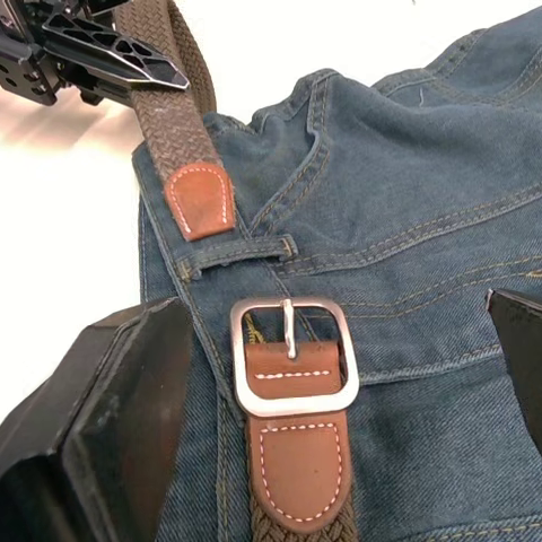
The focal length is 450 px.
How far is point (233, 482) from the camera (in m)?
0.131
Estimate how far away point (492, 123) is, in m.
0.278
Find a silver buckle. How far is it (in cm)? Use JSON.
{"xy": [260, 407], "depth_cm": 12.8}
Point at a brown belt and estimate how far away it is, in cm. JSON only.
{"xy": [300, 462], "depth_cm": 12.2}
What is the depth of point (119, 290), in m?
0.209
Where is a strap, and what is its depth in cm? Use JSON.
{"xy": [197, 183], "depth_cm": 20.4}
